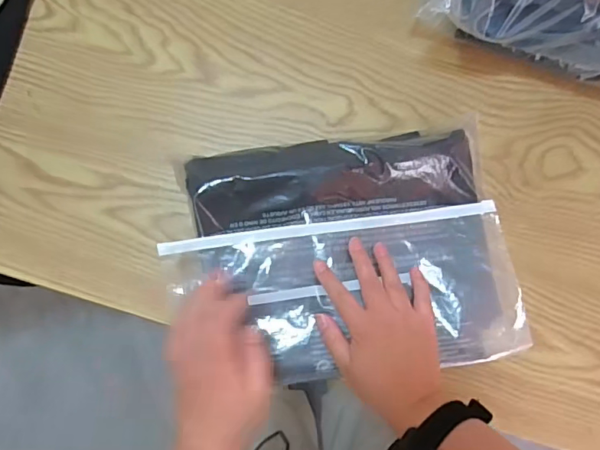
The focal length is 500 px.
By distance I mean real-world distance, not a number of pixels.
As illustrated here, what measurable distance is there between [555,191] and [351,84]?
242 mm

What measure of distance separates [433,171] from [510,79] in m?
0.146

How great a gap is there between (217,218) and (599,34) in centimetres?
37.5

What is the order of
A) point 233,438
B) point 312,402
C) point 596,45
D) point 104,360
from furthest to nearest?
point 104,360, point 312,402, point 596,45, point 233,438

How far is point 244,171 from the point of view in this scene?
1.532 ft

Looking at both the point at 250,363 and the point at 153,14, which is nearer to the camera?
the point at 250,363

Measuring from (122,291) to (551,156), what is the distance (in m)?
0.472

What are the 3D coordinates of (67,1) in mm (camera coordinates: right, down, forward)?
(-250, -241, 534)

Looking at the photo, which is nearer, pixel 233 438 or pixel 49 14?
pixel 233 438

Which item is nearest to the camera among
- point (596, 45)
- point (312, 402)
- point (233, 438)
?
point (233, 438)

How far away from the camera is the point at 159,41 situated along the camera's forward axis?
0.530 m

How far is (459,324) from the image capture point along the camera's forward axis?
46.8 centimetres

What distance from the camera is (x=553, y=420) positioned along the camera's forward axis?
1.663 ft

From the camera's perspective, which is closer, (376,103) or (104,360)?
(376,103)

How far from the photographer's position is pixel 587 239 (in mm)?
517

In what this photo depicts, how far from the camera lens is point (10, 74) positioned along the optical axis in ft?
1.725

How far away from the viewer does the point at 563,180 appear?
0.519 meters

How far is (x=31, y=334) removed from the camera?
1.286m

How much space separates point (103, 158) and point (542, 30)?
17.42 inches

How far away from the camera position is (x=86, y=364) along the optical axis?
1328mm

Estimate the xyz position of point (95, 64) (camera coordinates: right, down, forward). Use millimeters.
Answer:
(-218, -170, 527)

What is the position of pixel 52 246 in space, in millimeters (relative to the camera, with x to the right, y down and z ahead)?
(-260, 22, 520)

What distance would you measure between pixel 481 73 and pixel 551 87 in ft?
0.250
